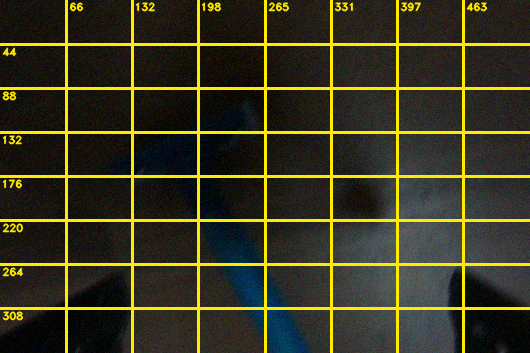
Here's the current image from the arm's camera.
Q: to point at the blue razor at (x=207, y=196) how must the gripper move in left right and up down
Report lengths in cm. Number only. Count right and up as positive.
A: -2.2, 2.4
